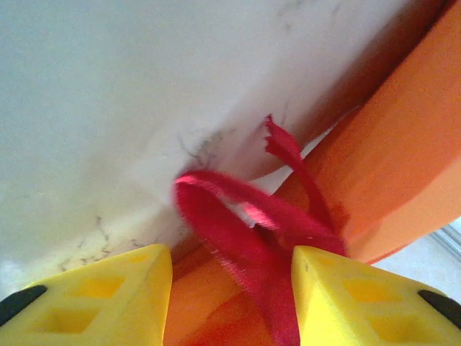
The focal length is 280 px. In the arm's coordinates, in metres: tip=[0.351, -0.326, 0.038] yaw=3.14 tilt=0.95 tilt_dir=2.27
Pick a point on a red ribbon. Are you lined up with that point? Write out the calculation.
Red ribbon: at (256, 254)
Spot straight below the gripper: (232, 259)
Offset right in the picture ≈ 0.007 m
Offset up in the picture ≈ 0.004 m
Picture right, in the arm's axes = (cos(yaw), sin(yaw)) = (cos(3.14), sin(3.14)) = (-1.000, 0.002)
Picture up, in the arm's axes = (-sin(yaw), cos(yaw)) = (-0.002, -1.000)
Move = offset right * picture right + offset up * picture up = 0.007 * (-1.000, 0.002) + 0.004 * (-0.002, -1.000) = (-0.007, -0.004) m
Target = tip + move = (0.351, -0.326) + (-0.007, -0.004) = (0.344, -0.330) m
Length of the move = sqrt((-0.007)^2 + (-0.004)^2) = 0.008 m
Lined up (within 0.02 m)? 0.008 < 0.02, so yes
